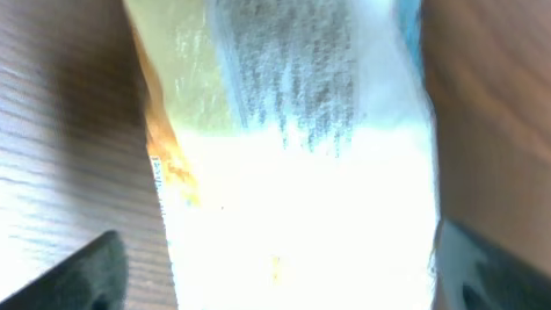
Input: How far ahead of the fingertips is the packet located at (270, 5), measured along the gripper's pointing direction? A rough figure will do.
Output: 4cm.
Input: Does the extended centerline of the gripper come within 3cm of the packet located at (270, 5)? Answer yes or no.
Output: No.
